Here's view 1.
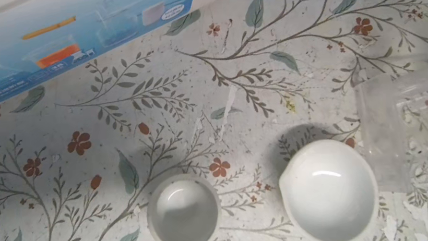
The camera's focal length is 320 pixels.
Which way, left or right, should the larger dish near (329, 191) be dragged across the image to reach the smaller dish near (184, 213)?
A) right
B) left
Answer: B)
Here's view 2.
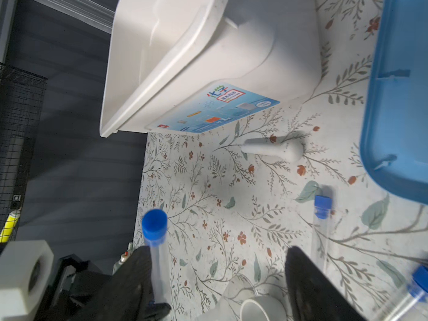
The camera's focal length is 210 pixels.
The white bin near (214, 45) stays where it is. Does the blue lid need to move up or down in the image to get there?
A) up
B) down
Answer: A)
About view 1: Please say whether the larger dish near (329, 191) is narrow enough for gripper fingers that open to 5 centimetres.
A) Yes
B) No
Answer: B)
